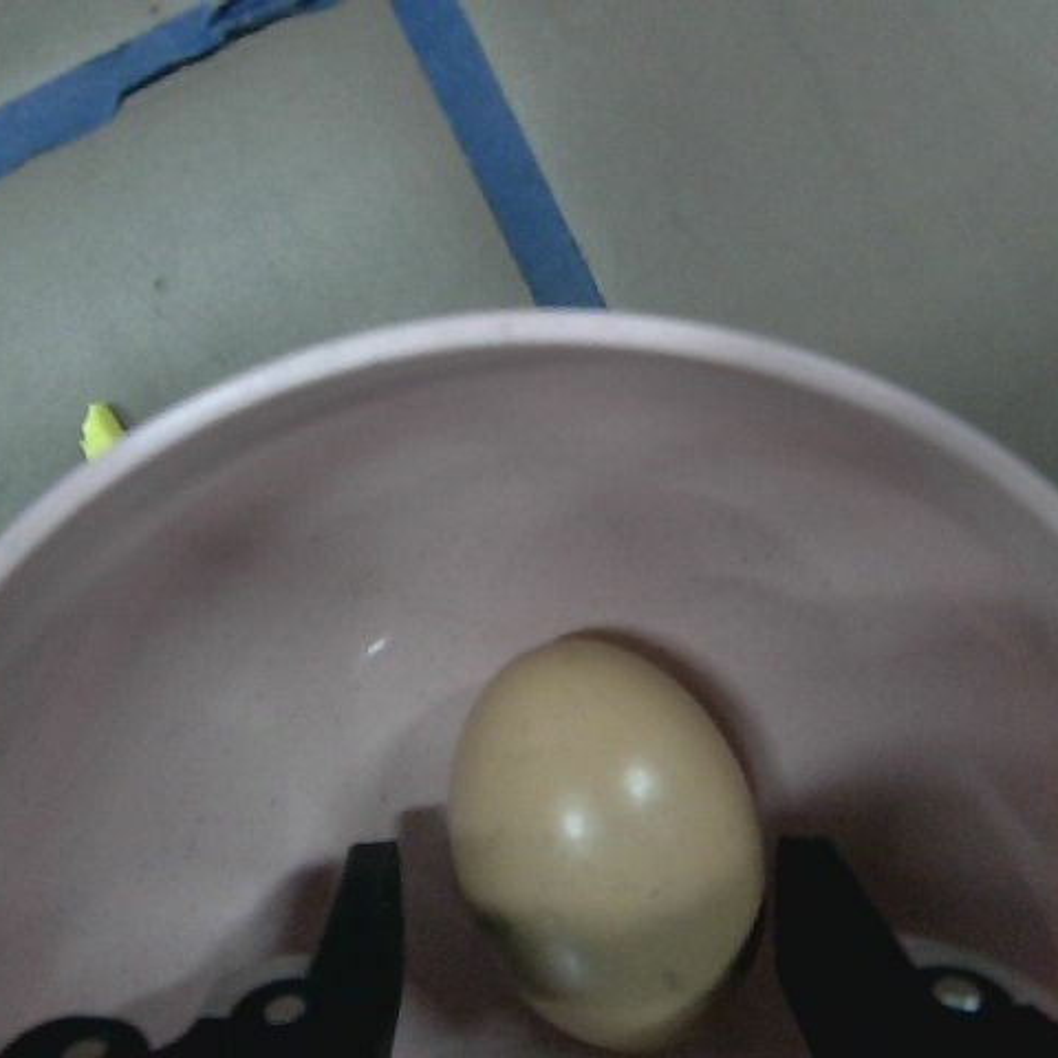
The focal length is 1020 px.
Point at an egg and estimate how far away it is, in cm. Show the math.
Pixel: (600, 805)
Edge pixels: (505, 668), (704, 1004)
Size in pixels = √((704 − 505)² + (1004 − 668)²) = 391 px
Actual size ≈ 5.4 cm
Distance = focal length × actual size ÷ size in pixels = 1020 × 5.4 ÷ 391 = 14.1 cm
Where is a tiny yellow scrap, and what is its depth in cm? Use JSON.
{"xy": [100, 428], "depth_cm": 16.4}
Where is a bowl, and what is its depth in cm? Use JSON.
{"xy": [203, 677], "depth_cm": 14.8}
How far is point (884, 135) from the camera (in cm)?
16.1
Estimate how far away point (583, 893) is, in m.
0.139
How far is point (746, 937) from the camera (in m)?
0.144
